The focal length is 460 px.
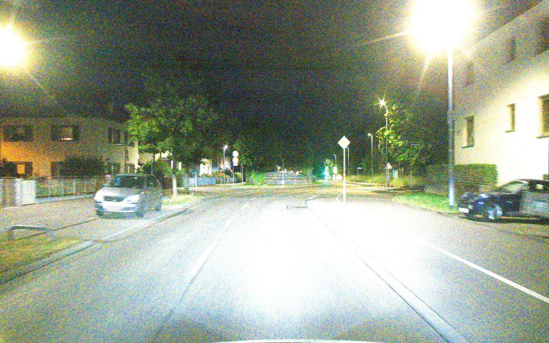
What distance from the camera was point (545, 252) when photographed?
8070 mm

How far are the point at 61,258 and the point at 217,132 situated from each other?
93.6 ft

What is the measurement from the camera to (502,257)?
780 cm

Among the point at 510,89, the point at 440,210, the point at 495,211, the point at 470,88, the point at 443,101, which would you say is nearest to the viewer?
the point at 495,211

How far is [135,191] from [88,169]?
832 inches

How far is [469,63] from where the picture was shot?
2373cm

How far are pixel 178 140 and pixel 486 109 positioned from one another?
49.2 feet

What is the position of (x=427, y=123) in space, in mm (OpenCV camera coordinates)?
(12472, -3584, 38701)

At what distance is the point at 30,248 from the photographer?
8599 millimetres

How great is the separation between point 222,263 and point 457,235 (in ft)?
18.3

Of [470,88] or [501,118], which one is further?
[470,88]

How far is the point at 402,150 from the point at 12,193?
42.6m

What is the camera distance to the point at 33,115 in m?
38.3

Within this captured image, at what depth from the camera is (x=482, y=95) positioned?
71.8 feet

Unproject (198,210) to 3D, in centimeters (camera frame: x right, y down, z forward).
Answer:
(-326, 163, 1873)

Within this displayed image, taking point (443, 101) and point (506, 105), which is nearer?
point (506, 105)

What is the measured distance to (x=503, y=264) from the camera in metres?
7.23

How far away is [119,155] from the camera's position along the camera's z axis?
42278mm

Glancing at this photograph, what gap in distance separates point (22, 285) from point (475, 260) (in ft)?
22.5

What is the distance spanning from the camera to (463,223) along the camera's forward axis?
1220 cm

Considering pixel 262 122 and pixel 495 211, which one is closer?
pixel 495 211

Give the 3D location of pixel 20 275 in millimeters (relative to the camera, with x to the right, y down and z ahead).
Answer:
(-4022, 1577, 7175)

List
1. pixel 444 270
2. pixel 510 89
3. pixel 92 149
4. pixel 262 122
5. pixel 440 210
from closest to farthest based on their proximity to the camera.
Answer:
pixel 444 270
pixel 440 210
pixel 510 89
pixel 92 149
pixel 262 122
